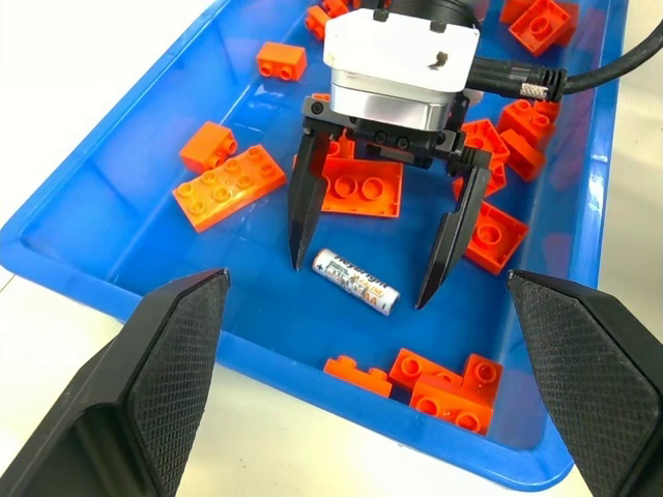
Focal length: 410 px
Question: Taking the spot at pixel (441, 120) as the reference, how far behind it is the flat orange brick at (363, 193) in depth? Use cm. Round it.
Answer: about 9 cm

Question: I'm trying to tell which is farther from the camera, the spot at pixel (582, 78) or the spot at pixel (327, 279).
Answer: the spot at pixel (327, 279)

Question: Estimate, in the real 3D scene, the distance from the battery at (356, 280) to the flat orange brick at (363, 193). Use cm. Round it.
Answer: about 5 cm

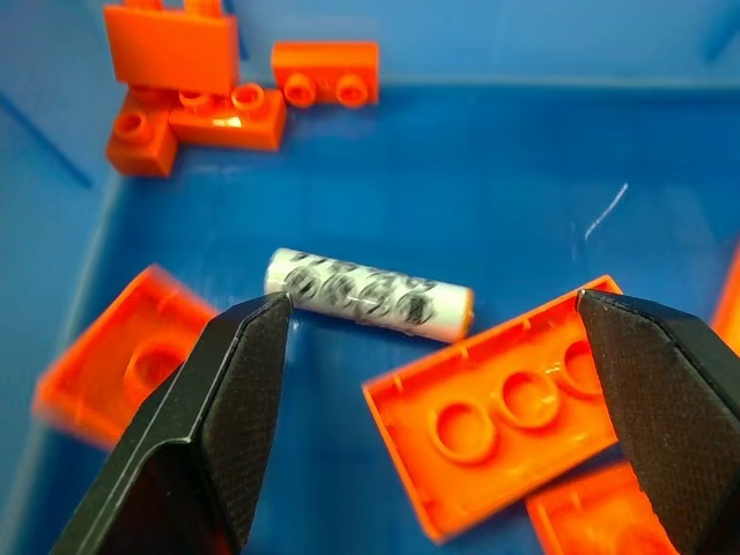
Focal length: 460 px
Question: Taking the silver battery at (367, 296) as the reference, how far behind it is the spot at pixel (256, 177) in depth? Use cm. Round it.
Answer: about 3 cm

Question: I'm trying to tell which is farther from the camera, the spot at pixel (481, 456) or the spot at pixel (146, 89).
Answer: the spot at pixel (146, 89)

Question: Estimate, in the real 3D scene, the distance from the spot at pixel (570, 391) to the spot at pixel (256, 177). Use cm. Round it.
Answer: about 10 cm

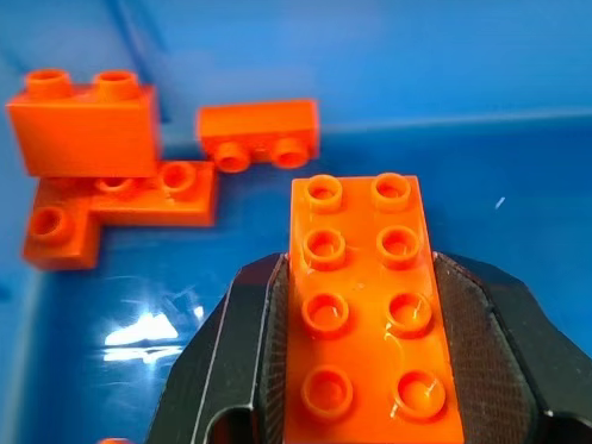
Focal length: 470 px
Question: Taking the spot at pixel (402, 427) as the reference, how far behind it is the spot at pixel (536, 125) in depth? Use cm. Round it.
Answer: about 6 cm

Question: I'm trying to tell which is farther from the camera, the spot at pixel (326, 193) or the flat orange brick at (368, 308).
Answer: the spot at pixel (326, 193)

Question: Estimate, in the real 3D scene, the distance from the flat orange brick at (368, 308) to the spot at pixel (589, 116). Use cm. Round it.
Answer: about 10 cm

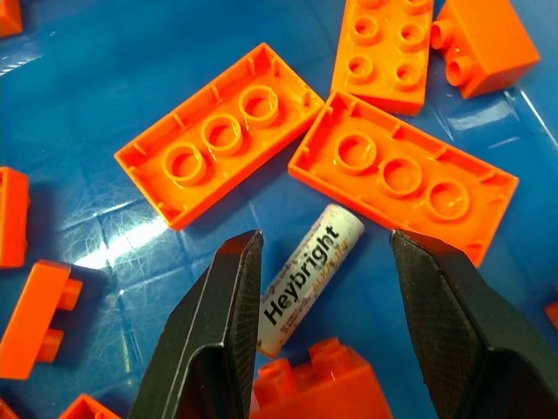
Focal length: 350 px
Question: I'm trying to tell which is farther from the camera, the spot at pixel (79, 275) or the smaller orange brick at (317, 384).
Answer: the spot at pixel (79, 275)

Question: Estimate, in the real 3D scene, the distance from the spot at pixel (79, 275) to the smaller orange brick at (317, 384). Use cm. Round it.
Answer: about 9 cm

